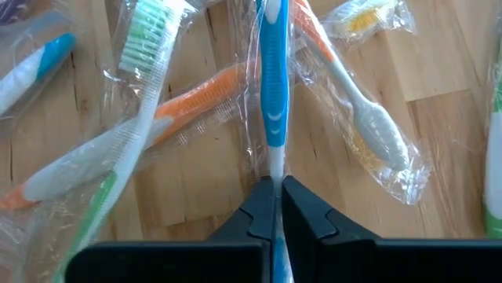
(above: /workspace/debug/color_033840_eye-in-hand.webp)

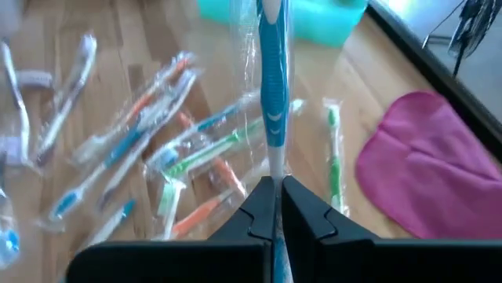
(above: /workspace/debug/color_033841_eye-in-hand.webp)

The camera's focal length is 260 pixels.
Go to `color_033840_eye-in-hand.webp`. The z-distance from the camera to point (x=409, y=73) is 124 millimeters.
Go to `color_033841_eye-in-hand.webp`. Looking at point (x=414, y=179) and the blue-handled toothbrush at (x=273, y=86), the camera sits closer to the blue-handled toothbrush at (x=273, y=86).
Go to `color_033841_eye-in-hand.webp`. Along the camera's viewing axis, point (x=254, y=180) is 269 millimeters out.
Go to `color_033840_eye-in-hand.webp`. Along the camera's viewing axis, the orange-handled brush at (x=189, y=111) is 108 millimeters out.
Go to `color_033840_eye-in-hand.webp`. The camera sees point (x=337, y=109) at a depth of 117 millimeters.
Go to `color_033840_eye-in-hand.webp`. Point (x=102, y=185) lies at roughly 100 millimeters from the camera.
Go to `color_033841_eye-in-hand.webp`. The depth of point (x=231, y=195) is 258 millimeters.
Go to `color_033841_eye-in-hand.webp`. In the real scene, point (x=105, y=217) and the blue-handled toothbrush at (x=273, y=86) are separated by 224 millimeters, point to point.
